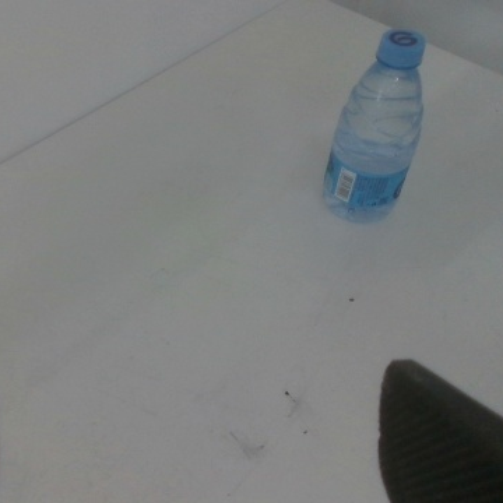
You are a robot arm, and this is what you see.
(1) sideways offset the bottle vs gripper
Options: 15.9 cm to the right | 15.9 cm to the left
Solution: 15.9 cm to the right
(2) With 23 cm more along my pointing direction, would I still be short of the bottle?
Options: No | Yes
Solution: Yes
